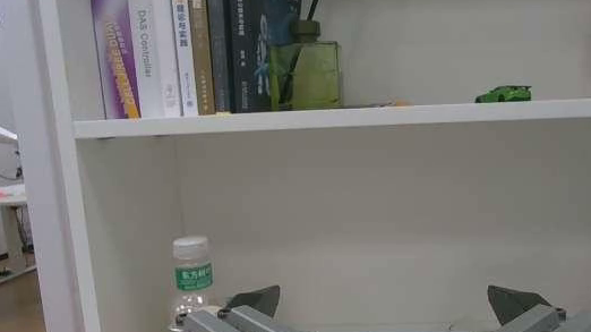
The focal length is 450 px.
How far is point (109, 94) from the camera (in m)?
0.52
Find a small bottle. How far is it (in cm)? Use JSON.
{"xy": [193, 275], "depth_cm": 51.8}
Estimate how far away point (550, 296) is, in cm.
73.0
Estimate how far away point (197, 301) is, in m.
0.52
